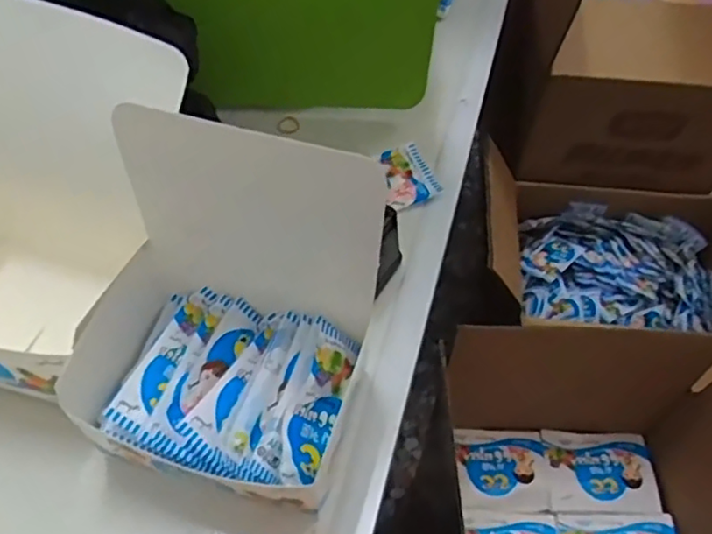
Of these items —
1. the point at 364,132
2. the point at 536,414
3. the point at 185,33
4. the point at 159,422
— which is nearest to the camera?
the point at 159,422

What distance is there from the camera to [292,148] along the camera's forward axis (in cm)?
29.4

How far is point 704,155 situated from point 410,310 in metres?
0.776

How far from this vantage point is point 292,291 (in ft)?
1.276

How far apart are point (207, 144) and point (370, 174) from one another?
82 mm

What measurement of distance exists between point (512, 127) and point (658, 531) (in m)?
0.626

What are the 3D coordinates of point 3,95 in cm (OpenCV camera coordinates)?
(-21.5, -10.5, 39.3)

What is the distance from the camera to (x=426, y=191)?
0.528 meters

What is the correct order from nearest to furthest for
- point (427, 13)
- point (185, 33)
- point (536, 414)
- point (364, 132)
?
point (185, 33)
point (427, 13)
point (364, 132)
point (536, 414)

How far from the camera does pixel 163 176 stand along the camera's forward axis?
0.333 metres

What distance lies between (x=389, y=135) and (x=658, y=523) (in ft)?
1.933

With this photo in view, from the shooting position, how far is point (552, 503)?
31.20 inches

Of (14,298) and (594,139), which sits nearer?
(14,298)

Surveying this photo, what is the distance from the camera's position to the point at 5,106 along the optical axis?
0.397 metres

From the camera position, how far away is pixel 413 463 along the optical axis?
40.76 inches

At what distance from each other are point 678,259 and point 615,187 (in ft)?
0.559

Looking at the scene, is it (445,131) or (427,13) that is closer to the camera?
(427,13)

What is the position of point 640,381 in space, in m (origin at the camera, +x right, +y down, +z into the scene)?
(0.346, 0.139, 0.755)

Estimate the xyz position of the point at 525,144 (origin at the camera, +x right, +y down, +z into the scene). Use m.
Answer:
(0.274, -0.198, 1.008)

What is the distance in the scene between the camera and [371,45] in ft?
1.787

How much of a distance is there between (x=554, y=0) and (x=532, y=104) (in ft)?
0.500

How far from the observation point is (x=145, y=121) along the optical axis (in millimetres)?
308

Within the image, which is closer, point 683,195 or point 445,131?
point 445,131
